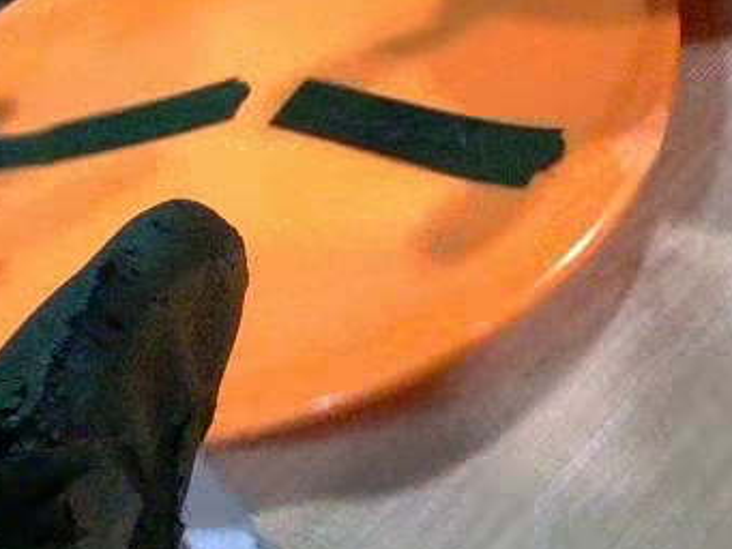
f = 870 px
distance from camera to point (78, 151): 24.6 centimetres
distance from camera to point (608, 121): 16.7 centimetres
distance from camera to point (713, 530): 13.0 centimetres
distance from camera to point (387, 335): 15.9 centimetres
